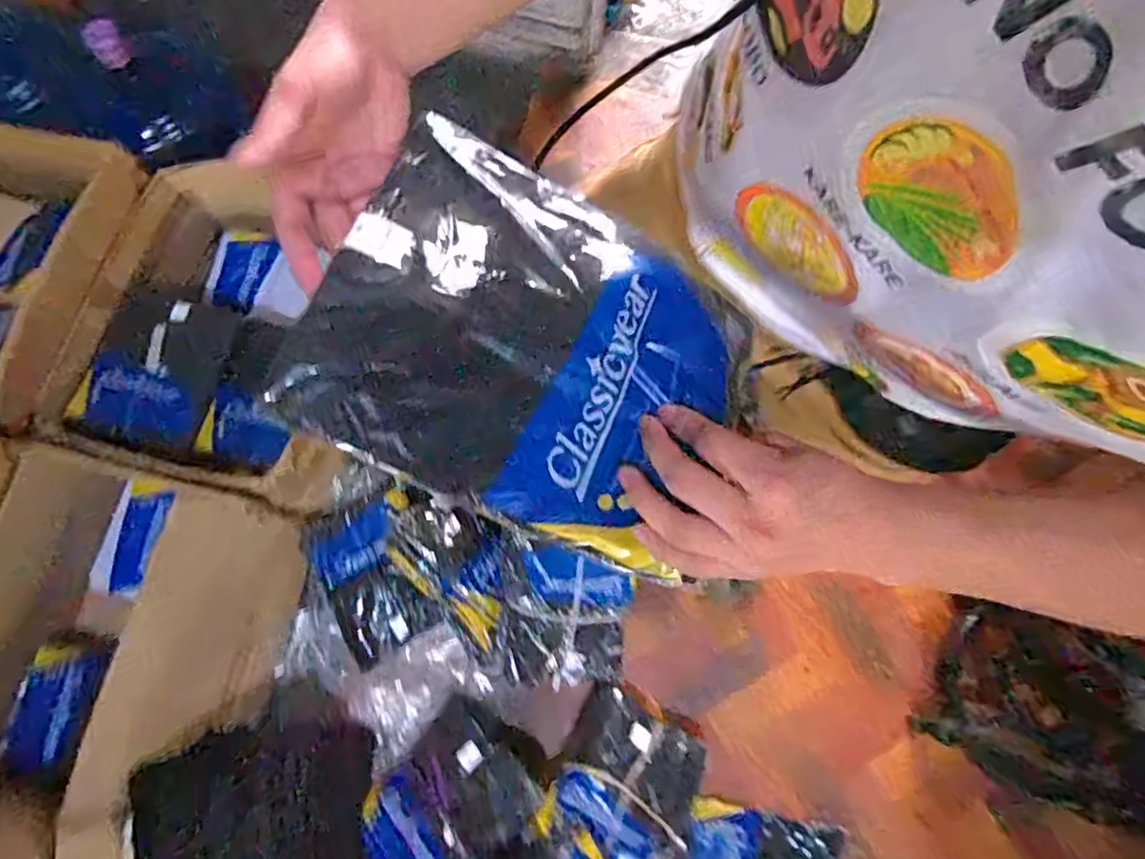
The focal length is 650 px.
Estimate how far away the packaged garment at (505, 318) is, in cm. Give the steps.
Opposite edges: (347, 236), (729, 421)
True size ≈ 25.0 cm
Size in the image = √((729 - 347)² + (421 - 236)²) = 424 px
Distance = focal length × true size / size in the image = 650 × 25.0 / 424 = 38.3 cm
